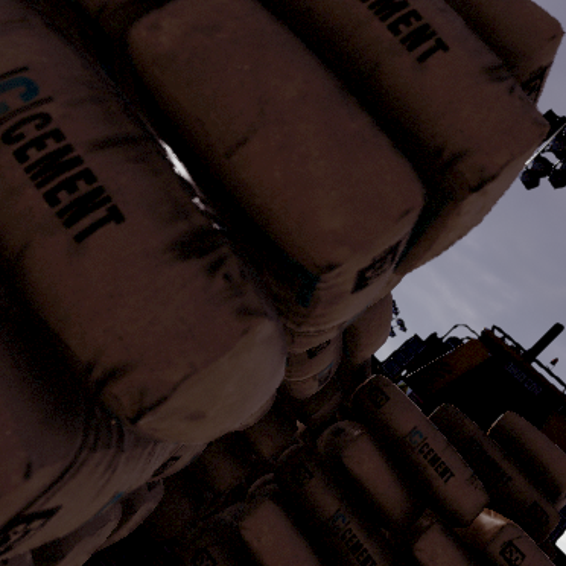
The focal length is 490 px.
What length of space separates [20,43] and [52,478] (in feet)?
1.40

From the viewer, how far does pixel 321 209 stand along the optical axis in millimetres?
455

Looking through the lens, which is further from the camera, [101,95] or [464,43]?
[464,43]

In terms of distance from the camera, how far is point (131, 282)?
16.6 inches

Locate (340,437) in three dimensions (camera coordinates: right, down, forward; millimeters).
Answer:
(231, 593, 1936)

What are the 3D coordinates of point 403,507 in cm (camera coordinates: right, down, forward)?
(44, 79, 177)

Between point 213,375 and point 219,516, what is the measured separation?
1.69 meters

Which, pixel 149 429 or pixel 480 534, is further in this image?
pixel 480 534

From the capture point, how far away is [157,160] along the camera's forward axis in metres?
0.48

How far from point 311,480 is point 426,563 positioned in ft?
1.55

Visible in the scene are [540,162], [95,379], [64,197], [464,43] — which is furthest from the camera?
[540,162]

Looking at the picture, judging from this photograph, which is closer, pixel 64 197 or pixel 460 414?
pixel 64 197

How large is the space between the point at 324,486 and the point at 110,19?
1.64 m

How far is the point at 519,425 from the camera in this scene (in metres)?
2.08

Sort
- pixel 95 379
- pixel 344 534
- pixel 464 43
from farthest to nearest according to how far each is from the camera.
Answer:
pixel 344 534
pixel 464 43
pixel 95 379

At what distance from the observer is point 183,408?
1.44ft

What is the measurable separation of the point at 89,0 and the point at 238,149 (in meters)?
0.29

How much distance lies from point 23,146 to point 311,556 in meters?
1.62

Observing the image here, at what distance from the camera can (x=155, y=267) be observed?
43cm

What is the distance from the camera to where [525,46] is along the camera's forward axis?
63cm

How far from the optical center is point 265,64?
0.48 metres

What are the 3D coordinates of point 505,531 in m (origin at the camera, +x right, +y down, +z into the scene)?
(0.79, 0.86, 1.71)

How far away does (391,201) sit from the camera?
46 centimetres
